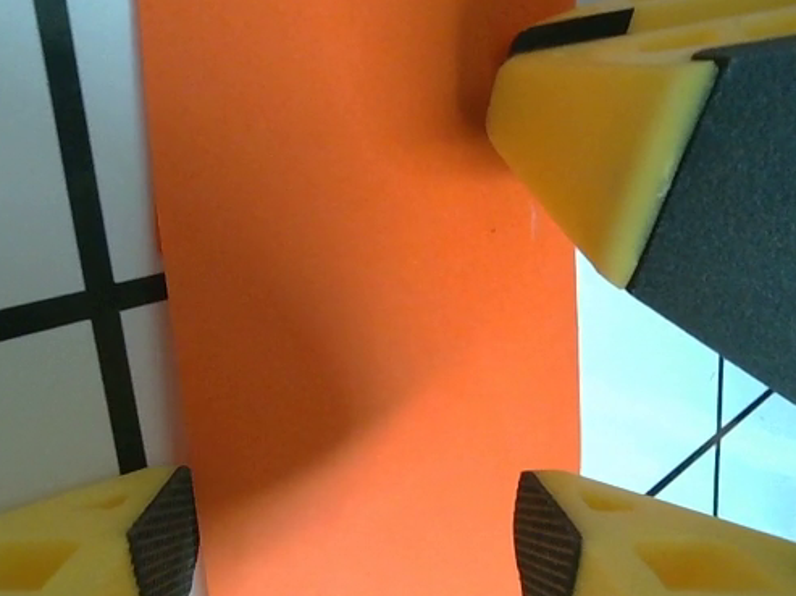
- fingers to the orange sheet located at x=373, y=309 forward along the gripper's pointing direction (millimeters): 31
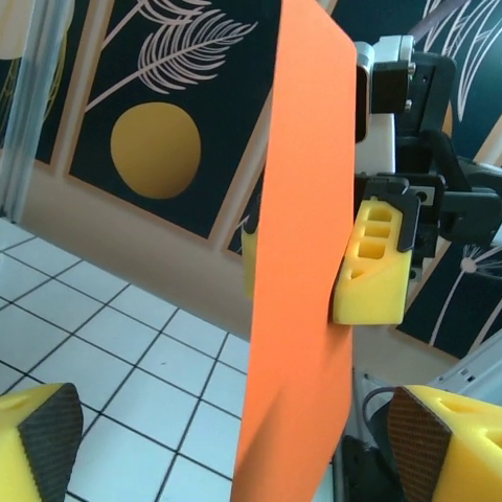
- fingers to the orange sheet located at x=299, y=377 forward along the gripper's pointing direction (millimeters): 36
